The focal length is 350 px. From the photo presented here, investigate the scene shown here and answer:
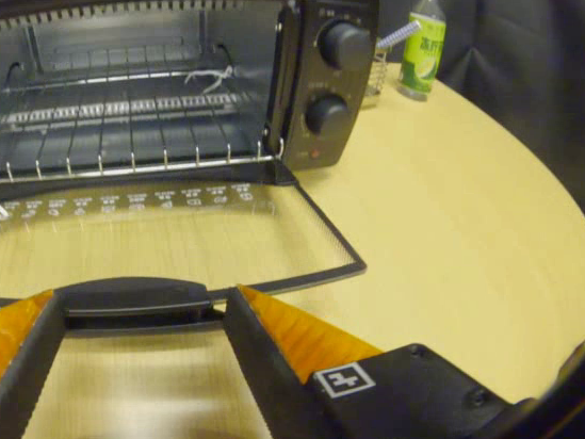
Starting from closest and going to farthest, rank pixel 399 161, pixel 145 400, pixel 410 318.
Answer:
pixel 145 400 → pixel 410 318 → pixel 399 161

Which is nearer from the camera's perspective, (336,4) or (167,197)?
(336,4)

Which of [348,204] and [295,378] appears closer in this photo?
[295,378]

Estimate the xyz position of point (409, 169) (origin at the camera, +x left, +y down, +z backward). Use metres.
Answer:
(-0.134, -0.054, -0.371)

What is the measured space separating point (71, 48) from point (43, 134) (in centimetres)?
17.2

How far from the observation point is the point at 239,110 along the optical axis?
30.3 centimetres

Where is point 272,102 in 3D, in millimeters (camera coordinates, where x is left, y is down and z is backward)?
(11, -96, -243)

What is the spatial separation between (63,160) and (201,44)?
249mm

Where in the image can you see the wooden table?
[447, 218]

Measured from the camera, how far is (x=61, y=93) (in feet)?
0.898

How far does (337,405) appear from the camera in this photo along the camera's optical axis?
0.244 ft

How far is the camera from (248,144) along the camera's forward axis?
0.274m

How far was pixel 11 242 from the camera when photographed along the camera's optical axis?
201 mm

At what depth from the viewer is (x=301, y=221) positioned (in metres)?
0.288

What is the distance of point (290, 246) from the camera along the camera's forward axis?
267mm

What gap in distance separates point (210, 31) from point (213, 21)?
0.014 m

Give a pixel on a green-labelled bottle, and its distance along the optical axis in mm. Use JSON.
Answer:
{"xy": [423, 44], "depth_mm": 436}

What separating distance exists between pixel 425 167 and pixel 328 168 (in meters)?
0.126

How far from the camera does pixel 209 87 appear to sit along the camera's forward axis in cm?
31.6

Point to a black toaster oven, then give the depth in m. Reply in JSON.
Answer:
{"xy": [137, 81], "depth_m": 0.313}
